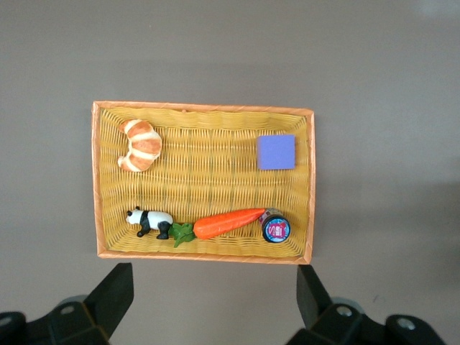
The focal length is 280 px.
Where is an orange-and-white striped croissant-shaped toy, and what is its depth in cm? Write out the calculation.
Location: (144, 145)
Opposite edges: (139, 171), (140, 120)
Apparent span = √((140 - 139)² + (171 - 120)²) = 51 px
True span ≈ 9.4 cm
Depth = focal length × true span / apparent span = 280 × 9.4 / 51 = 51.6 cm
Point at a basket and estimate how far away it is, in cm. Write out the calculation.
Location: (205, 174)
Opposite edges: (93, 179), (314, 186)
Apparent span = √((314 - 93)² + (186 - 179)²) = 221 px
True span ≈ 39.7 cm
Depth = focal length × true span / apparent span = 280 × 39.7 / 221 = 50.3 cm
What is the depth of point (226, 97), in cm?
55.2
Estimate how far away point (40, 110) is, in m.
0.547
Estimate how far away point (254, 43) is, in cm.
54.6
